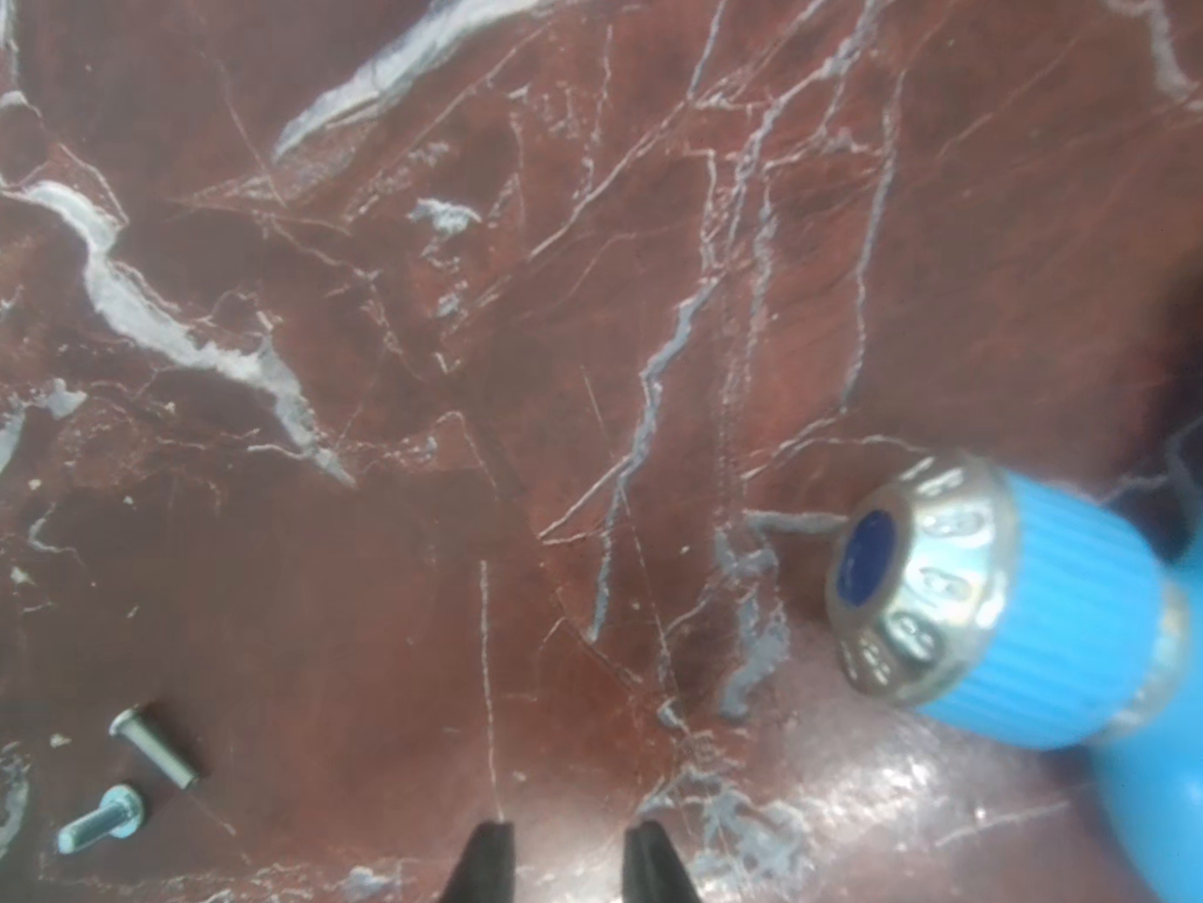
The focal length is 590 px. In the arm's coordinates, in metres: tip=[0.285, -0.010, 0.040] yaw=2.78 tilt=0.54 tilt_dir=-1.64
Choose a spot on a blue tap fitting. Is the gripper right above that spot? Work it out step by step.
Blue tap fitting: pixel (1011, 616)
Spot straight below the gripper: (593, 779)
Offset right in the picture ≈ 0.061 m
Offset up in the picture ≈ 0.038 m
Picture right, in the arm's axes = (cos(yaw), sin(yaw)) = (cos(2.78), sin(2.78)) = (-0.935, 0.354)
Picture up, in the arm's axes = (-sin(yaw), cos(yaw)) = (-0.354, -0.935)
Move = offset right × picture right + offset up × picture up = 0.061 × (-0.935, 0.354) + 0.038 × (-0.354, -0.935) = (-0.070, -0.014) m
New position = tip + move = (0.285, -0.010) + (-0.070, -0.014) = (0.215, -0.024) m
Distance to move = √((-0.070)² + (-0.014)²) = 0.071 m
Lined up (within 0.02 m)? 0.071 ≥ 0.02, so no
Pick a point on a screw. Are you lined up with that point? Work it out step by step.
Screw: pixel (128, 725)
Spot straight below the gripper: (593, 779)
Offset right in the picture ≈ -0.109 m
Offset up in the picture ≈ 0.006 m
Picture right, in the arm's axes = (cos(yaw), sin(yaw)) = (cos(2.78), sin(2.78)) = (-0.935, 0.354)
Picture up, in the arm's axes = (-sin(yaw), cos(yaw)) = (-0.354, -0.935)
Move = offset right × picture right + offset up × picture up = -0.109 × (-0.935, 0.354) + 0.006 × (-0.354, -0.935) = (0.100, -0.044) m
New position = tip + move = (0.285, -0.010) + (0.100, -0.044) = (0.385, -0.054) m
Distance to move = √(0.100² + (-0.044)²) = 0.109 m
Lined up (within 0.02 m)? 0.109 ≥ 0.02, so no
